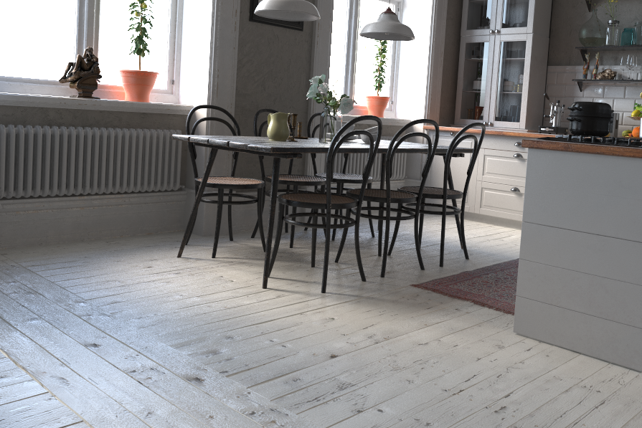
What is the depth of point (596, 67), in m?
5.812
